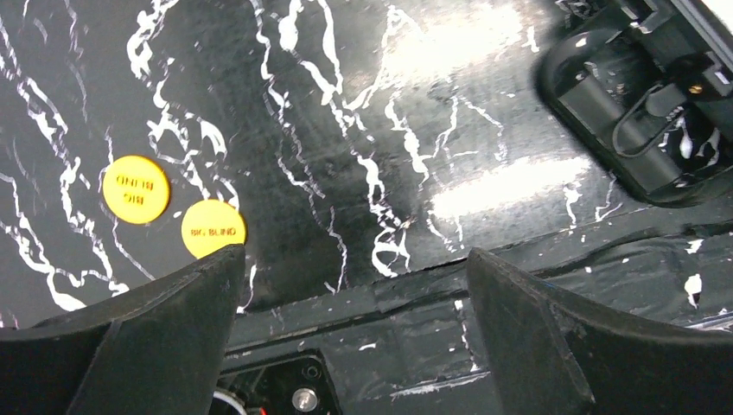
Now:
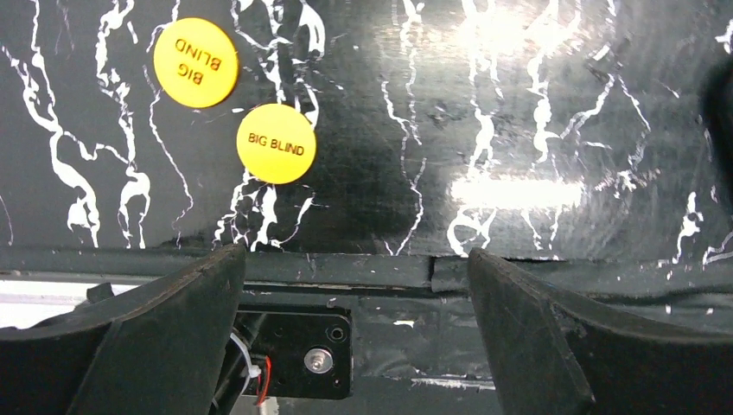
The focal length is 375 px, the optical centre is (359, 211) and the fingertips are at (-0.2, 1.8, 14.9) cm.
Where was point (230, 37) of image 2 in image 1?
[155, 162]
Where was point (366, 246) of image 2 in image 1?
[312, 291]
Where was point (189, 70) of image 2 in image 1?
[132, 196]
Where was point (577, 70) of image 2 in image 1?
[425, 102]
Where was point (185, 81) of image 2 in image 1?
[131, 205]
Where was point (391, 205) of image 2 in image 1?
[319, 252]
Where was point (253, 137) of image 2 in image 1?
[194, 231]
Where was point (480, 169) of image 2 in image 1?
[378, 202]
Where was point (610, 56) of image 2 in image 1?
[446, 83]
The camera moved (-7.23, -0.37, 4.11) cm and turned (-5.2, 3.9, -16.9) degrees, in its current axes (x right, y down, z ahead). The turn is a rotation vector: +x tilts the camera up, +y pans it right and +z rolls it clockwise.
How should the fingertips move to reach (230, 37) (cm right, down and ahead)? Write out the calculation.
Match in image 1: (155, 162)
Lens distortion: small
With the camera's turn undone = (155, 162) rotated by (5.2, -3.9, 16.9) degrees = (146, 59)
Disparity in x = 146 − 230 = -84 px
Pixels from centre = 146 − 359 = -213 px
Depth = (focal length × move right − pixels from centre × move ahead) / disparity = (375 × (-7.23) − (-213) × 4.11) / (-84) = (-2711.25 − (-875.43)) / (-84) = -1835.82 / (-84) = 21.9 cm
Right of the camera = (x − centre x) × depth / focal length = (230 − 359) × 21.9 / 375 = -7.5 cm
Down from the camera = (y − centre y) × depth / focal length = (37 − 211) × 21.9 / 375 = -10.2 cm
Offset = (right, down, depth) − fingertips = (-7.5, -10.2, 21.9) − (-0.2, 1.8, 14.9) = (-7.3, -12.0, 7.0) cm
Would closing now pinch that exact spot? no
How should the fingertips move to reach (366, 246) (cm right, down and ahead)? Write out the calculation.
Match in image 1: (312, 291)
Lens distortion: small
With the camera's turn undone = (312, 291) rotated by (5.2, -3.9, 16.9) degrees = (271, 237)
Disparity in x = 271 − 366 = -95 px
Pixels from centre = 271 − 359 = -88 px
Depth = (focal length × move right − pixels from centre × move ahead) / disparity = (375 × (-7.23) − (-88) × 4.11) / (-95) = (-2711.25 − (-361.68)) / (-95) = -2349.57 / (-95) = 24.7 cm
Right of the camera = (x − centre x) × depth / focal length = (366 − 359) × 24.7 / 375 = 0.5 cm
Down from the camera = (y − centre y) × depth / focal length = (246 − 211) × 24.7 / 375 = 2.3 cm
Offset = (right, down, depth) − fingertips = (0.5, 2.3, 24.7) − (-0.2, 1.8, 14.9) = (0.7, 0.5, 9.8) cm
Would closing now pinch that exact spot? no
